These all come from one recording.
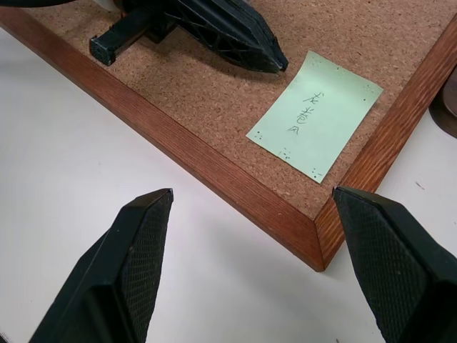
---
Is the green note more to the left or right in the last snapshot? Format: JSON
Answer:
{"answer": "right"}
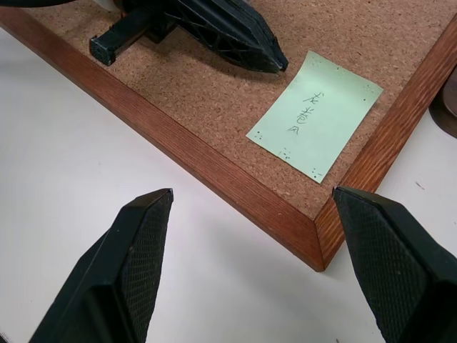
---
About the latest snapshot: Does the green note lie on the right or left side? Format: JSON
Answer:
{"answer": "right"}
